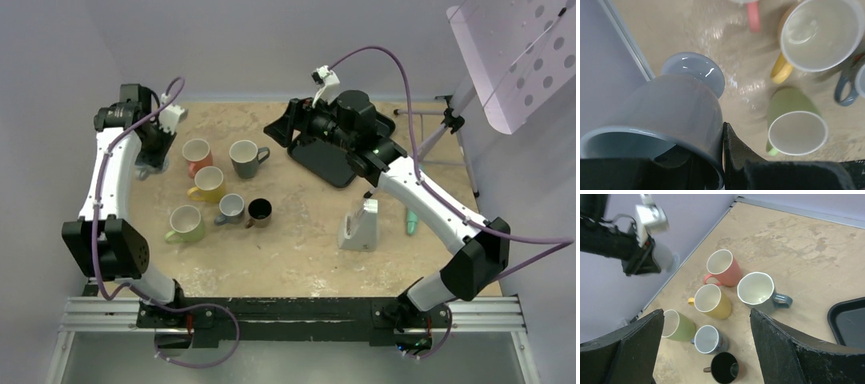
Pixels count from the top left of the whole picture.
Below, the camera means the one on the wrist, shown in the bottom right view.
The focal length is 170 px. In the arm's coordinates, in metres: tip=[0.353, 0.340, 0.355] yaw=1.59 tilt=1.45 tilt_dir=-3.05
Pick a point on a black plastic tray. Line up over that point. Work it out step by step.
Black plastic tray: at (853, 320)
Going straight down, the gripper lands at: (777, 377)
Gap right in the image ≈ 0.181 m
Gap up in the image ≈ 0.094 m
Image right, in the arm's axes = (cos(yaw), sin(yaw)) = (cos(1.59), sin(1.59)) = (-0.019, 1.000)
Image up, in the arm's axes = (-sin(yaw), cos(yaw)) = (-1.000, -0.019)
Move = gap right × image right + gap up × image up = 0.181 × (-0.019, 1.000) + 0.094 × (-1.000, -0.019) = (-0.097, 0.179) m
New position = tip + move = (0.353, 0.340) + (-0.097, 0.179) = (0.256, 0.519) m
Distance to move = √((-0.097)² + 0.179²) = 0.204 m
Lined up before moving (within 0.02 m)? 0.204 ≥ 0.02, so no
